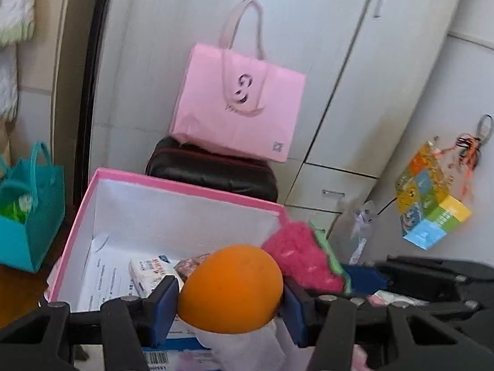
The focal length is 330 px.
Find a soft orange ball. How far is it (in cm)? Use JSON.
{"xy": [233, 293], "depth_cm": 12.6}
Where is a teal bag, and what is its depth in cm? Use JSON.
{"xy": [11, 242], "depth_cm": 74.0}
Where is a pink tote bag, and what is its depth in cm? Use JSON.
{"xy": [238, 105], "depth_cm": 82.3}
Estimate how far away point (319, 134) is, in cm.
103.7
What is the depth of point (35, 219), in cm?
77.8
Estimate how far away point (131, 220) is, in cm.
34.6
